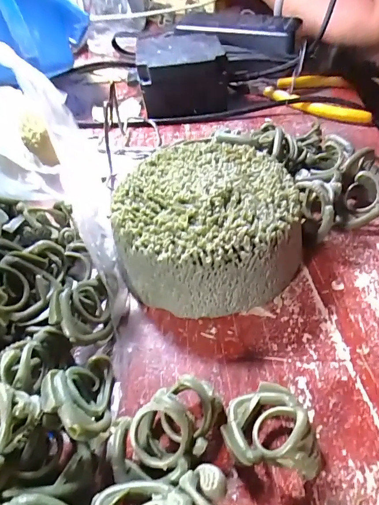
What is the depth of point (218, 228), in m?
0.177
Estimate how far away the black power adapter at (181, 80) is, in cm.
33.4
